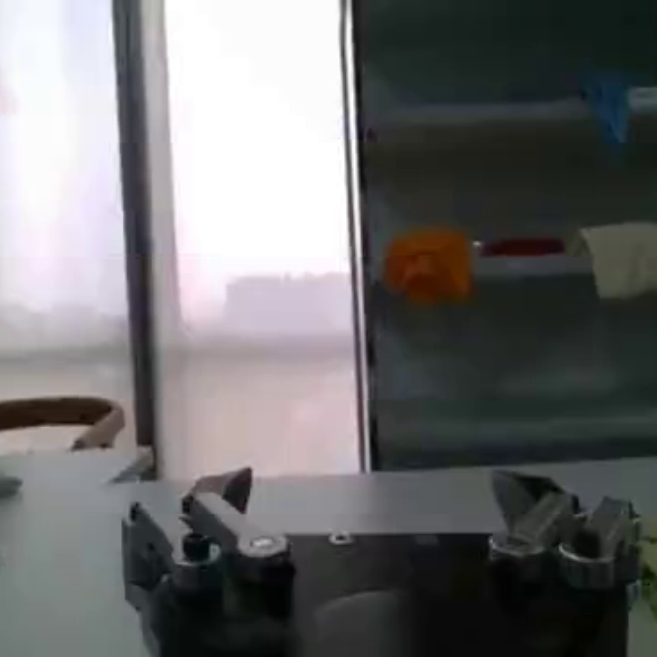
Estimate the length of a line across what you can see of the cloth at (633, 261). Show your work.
True size ≈ 15.4 cm
Edge pixels: (627, 223), (639, 294)
Apparent size = √((639 - 627)² + (294 - 223)²) = 72 px
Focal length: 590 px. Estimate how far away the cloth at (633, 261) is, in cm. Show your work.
Distance = focal length × true size / apparent size = 590 × 15.4 / 72 = 126.2 cm
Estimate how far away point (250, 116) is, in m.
1.837
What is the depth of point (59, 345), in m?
1.898
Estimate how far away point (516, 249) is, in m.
1.377
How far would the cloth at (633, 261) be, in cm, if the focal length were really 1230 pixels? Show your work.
Distance = focal length × true size / apparent size = 1230 × 15.4 / 72 = 263.1 cm
